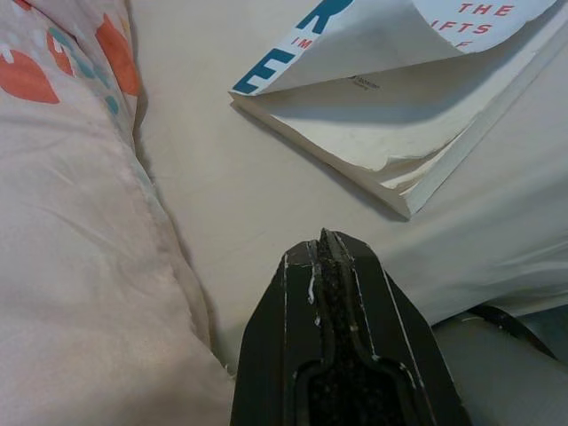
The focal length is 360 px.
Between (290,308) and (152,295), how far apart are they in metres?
0.07

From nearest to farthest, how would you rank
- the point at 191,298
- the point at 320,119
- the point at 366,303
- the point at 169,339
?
the point at 366,303 → the point at 169,339 → the point at 191,298 → the point at 320,119

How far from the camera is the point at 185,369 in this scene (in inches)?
3.96

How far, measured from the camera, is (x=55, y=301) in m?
0.10

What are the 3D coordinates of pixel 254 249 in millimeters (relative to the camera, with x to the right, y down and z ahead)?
(-17, 19, 190)

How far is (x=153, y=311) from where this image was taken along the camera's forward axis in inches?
4.38

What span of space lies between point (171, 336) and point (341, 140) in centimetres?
12.2

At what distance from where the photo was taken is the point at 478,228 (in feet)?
0.54

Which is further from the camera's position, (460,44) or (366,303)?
(460,44)

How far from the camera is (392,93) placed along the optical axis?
0.586ft

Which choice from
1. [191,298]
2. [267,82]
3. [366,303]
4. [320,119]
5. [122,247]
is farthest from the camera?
[267,82]

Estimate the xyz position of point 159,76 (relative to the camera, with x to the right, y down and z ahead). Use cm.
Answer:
(-10.2, -10.9, 28.7)

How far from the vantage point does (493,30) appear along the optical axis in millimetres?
160

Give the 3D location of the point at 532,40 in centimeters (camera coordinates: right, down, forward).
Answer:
(11.4, -8.1, 16.7)

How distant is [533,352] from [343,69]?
197 mm

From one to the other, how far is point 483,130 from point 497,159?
0.050 feet

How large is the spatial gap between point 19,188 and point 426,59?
0.497 feet

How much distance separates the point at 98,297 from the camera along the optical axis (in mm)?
104

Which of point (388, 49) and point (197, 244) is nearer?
point (388, 49)

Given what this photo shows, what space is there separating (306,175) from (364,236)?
0.156 feet

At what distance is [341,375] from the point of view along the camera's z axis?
0.06m

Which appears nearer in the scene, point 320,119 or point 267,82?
point 320,119

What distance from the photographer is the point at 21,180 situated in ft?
0.39
